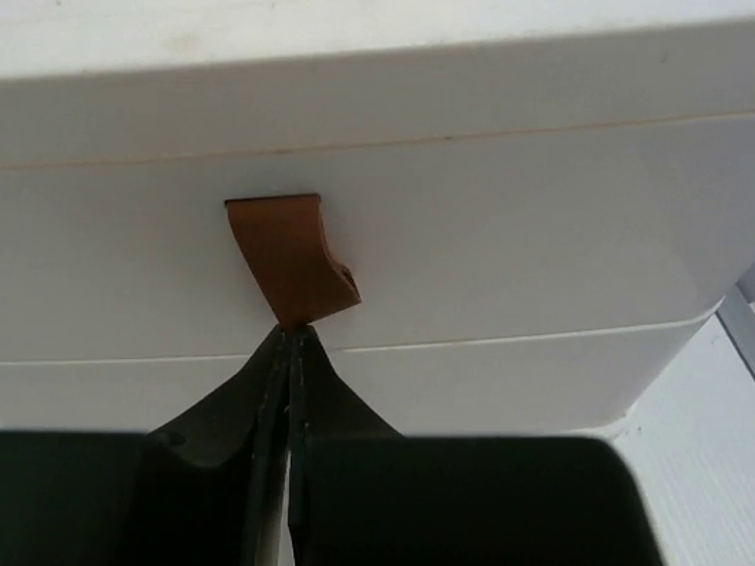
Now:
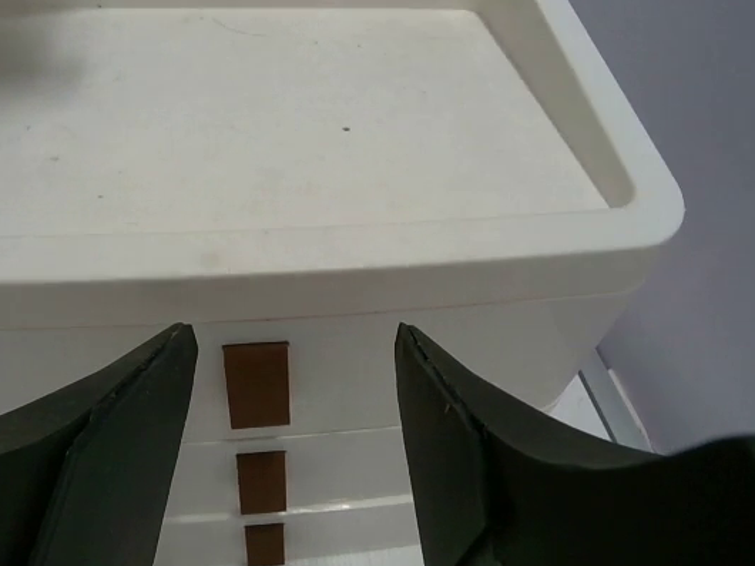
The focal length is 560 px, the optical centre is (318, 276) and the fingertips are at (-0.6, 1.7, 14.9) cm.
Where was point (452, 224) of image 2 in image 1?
out of view
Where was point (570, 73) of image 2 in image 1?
out of view
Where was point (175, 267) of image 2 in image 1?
[132, 55]
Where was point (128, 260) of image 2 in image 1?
[65, 48]
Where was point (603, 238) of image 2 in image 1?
out of view
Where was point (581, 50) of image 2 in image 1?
out of view
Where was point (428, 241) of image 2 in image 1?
[531, 8]
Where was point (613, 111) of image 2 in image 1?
out of view
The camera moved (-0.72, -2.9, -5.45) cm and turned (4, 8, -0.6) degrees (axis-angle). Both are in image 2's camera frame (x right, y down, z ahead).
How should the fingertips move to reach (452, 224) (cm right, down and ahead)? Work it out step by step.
Match in image 1: out of view, so can't triangulate
Depth ≈ 16.1 cm
Right of the camera = (x - centre x) · depth / focal length = (452 - 318) · 16.1 / 560 = 3.9 cm
Down from the camera = (y - centre y) · depth / focal length = (224 - 276) · 16.1 / 560 = -1.5 cm
Offset = (right, down, depth) - fingertips = (3.9, -1.5, 16.1) - (-0.6, 1.7, 14.9) = (4.5, -3.2, 1.2) cm
Would the fingertips close on that exact spot? no
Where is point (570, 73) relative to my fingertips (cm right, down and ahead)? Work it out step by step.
Match in image 1: out of view, so can't triangulate
Depth ≈ 20.6 cm
Right of the camera ≈ 9.4 cm
Down from the camera ≈ -7.6 cm
Offset = (right, down, depth) - fingertips = (9.4, -7.6, 20.6) - (-0.6, 1.7, 14.9) = (10.0, -9.3, 5.7) cm
Would the fingertips close on that exact spot? no
